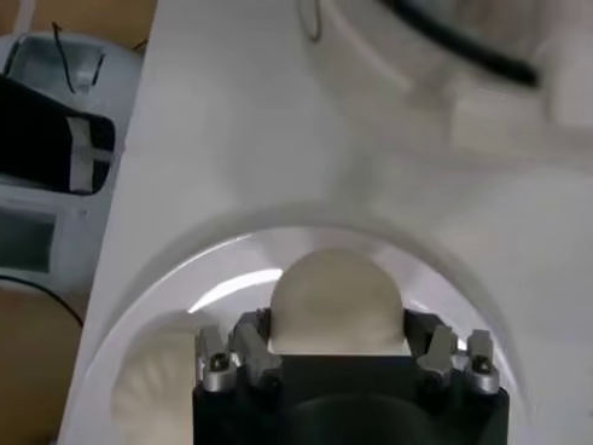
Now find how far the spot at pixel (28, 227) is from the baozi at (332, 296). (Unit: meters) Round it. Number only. 0.85
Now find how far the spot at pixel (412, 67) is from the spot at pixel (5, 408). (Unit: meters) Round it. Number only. 1.27
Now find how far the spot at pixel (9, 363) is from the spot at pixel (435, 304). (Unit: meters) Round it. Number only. 1.18
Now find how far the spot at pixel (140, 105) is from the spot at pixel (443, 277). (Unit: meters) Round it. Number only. 0.28
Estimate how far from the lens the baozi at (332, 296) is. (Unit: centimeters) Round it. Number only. 23
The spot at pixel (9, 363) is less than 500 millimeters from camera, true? no
